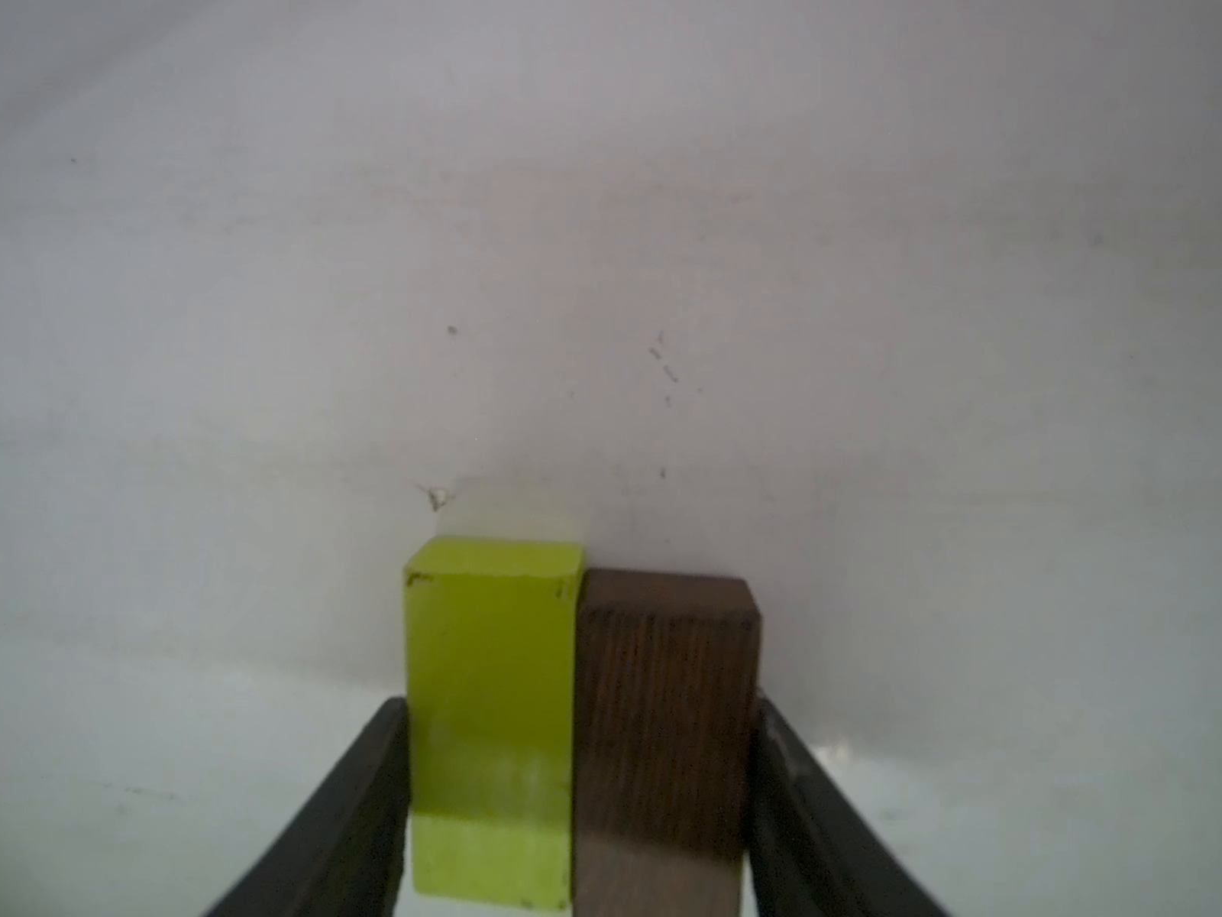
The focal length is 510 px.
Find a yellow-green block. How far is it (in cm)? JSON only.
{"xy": [492, 675], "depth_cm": 8.7}
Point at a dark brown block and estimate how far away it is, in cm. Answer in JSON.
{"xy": [667, 699], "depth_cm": 8.5}
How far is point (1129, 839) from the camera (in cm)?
9.5
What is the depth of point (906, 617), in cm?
9.3
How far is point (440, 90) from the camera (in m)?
0.087
